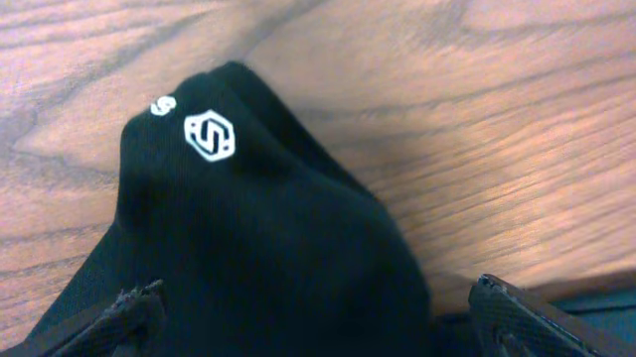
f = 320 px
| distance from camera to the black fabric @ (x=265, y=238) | 0.121 m. |
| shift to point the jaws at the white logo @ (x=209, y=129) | Left by 0.044 m; up by 0.033 m. |
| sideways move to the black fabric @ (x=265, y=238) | Left by 0.020 m. |
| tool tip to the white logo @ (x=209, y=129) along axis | 0.054 m. |
